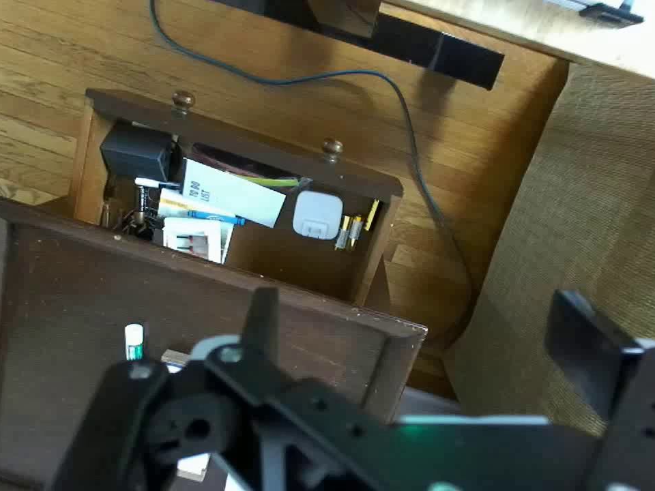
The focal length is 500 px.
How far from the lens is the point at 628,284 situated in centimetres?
67.3

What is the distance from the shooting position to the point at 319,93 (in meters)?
1.14

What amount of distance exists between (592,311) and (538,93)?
44.26 inches

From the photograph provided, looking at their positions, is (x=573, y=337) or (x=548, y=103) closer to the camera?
(x=573, y=337)

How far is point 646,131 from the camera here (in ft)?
2.42

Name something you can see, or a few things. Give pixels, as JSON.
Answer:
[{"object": "cable", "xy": [299, 80]}]

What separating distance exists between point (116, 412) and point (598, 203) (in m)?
0.85

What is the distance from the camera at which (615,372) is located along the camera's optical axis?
0.13m

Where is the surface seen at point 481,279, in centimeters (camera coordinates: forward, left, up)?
(124.2, -37.8, -8.3)

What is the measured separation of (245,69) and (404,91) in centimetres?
36.4

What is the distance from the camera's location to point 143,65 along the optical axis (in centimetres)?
115.6

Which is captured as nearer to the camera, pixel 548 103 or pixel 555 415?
pixel 555 415

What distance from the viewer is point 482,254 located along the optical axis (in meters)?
1.23

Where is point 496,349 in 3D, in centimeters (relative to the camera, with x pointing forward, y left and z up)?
(98.8, -33.0, -20.4)

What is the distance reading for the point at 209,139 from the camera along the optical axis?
0.55 meters

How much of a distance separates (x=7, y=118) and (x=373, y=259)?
111.5 centimetres

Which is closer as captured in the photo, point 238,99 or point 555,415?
point 555,415

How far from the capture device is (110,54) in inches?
45.47
